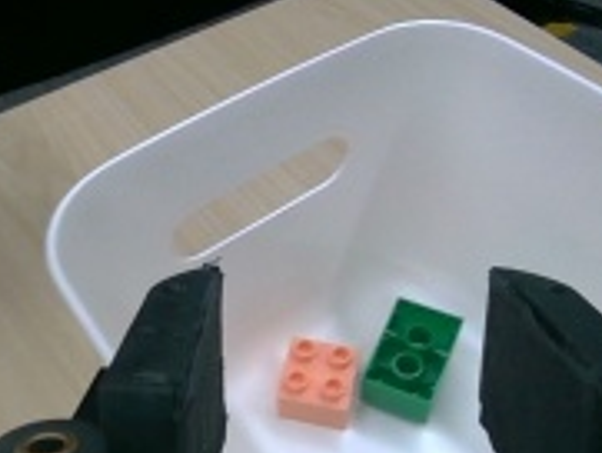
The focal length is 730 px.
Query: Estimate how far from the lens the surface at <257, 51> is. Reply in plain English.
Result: 20.4 inches.
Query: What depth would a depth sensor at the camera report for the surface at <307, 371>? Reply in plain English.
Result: The depth is 12.3 inches.
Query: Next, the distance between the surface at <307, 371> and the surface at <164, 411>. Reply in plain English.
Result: It's about 9.7 inches.
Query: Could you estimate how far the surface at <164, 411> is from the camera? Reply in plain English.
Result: Maybe 2.7 inches.
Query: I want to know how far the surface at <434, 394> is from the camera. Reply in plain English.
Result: I'd say 11.9 inches.
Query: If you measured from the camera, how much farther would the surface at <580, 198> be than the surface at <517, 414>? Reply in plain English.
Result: 7.2 inches.
